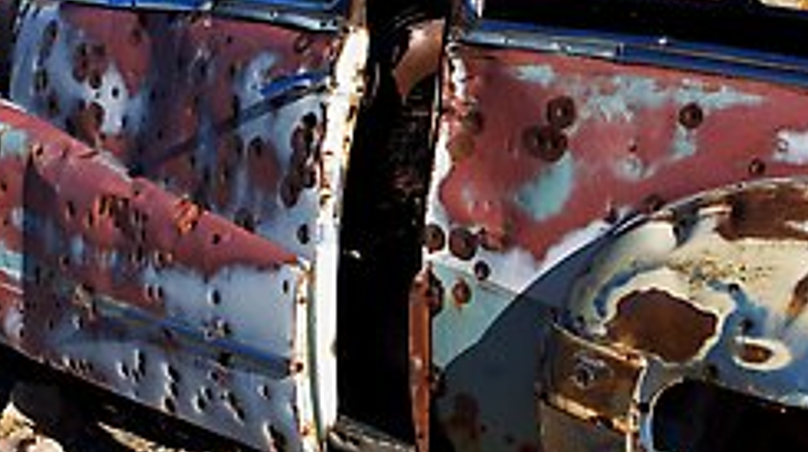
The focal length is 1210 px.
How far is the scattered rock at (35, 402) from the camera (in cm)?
395.5
